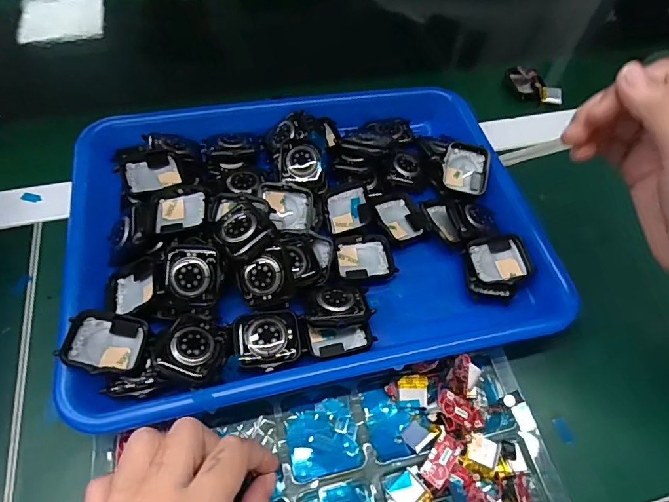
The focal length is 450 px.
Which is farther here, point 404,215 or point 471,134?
point 471,134

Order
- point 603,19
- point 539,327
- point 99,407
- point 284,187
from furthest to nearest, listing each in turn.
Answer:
point 603,19
point 284,187
point 539,327
point 99,407

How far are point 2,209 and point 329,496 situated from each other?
354 millimetres

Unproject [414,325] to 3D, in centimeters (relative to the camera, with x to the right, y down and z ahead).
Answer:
(5.5, 5.1, 30.7)

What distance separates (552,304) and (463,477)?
0.417ft

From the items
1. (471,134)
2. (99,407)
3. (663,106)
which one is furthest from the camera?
(471,134)

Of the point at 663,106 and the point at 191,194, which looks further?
the point at 191,194

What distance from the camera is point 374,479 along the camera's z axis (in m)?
0.261

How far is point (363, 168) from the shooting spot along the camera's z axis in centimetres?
35.7

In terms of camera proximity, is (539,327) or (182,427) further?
(539,327)

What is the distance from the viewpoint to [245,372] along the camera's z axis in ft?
0.870

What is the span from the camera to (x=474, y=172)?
36.3cm

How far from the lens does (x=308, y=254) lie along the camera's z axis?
1.006ft

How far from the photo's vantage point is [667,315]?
0.344 metres

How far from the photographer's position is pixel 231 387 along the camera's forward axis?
0.836ft

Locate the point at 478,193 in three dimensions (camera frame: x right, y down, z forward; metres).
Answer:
(0.116, -0.046, 0.358)

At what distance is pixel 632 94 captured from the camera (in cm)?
22.1

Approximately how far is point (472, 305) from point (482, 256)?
0.038 metres

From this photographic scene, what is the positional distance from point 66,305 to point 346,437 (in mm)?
188

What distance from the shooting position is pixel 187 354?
0.256m

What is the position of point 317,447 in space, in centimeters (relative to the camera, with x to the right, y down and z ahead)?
(-1.0, 11.8, 26.9)

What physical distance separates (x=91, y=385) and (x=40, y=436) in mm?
64

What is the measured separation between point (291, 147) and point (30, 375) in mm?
238
